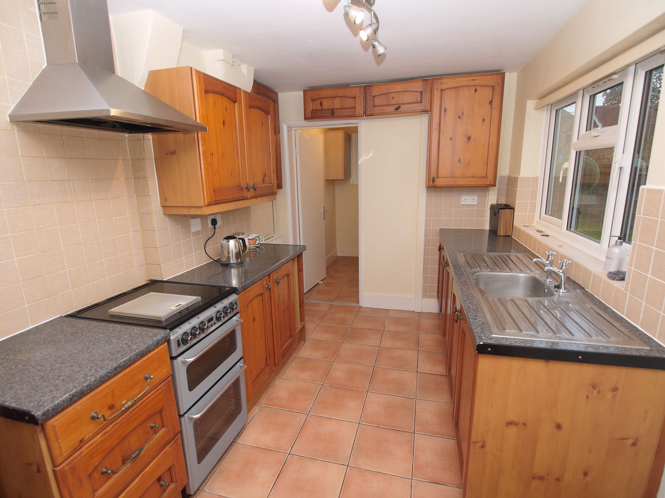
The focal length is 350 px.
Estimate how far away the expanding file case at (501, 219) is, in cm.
317.1
